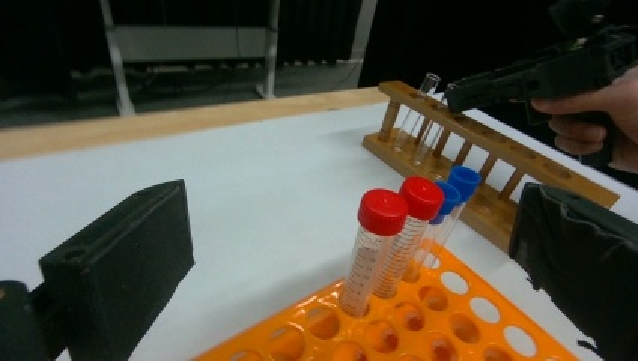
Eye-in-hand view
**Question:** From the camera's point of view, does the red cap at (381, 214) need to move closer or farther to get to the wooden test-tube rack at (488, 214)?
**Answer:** Farther.

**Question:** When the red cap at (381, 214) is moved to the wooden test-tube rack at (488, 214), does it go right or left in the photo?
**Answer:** Right.

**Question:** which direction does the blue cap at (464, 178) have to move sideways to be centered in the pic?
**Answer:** Left.

